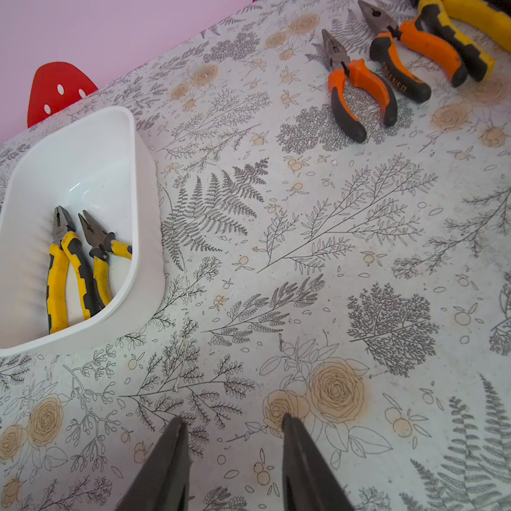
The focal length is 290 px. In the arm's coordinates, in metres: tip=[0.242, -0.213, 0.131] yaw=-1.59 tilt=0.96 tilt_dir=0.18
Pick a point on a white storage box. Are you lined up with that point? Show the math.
White storage box: pixel (91, 150)
Going straight down, the gripper lands at: (291, 422)
Error right in the picture ≈ -0.213 m
Error up in the picture ≈ 0.273 m
Picture right, in the arm's axes = (cos(yaw), sin(yaw)) = (cos(-1.59), sin(-1.59)) = (-0.019, -1.000)
Picture up, in the arm's axes = (-sin(yaw), cos(yaw)) = (1.000, -0.019)
Move = error right × picture right + error up × picture up = -0.213 × (-0.019, -1.000) + 0.273 × (1.000, -0.019) = (0.277, 0.208) m
New position = tip + move = (0.242, -0.213) + (0.277, 0.208) = (0.519, -0.005) m
Distance to move = √(0.277² + 0.208²) = 0.346 m
Lined up (within 0.02 m)? 0.346 ≥ 0.02, so no
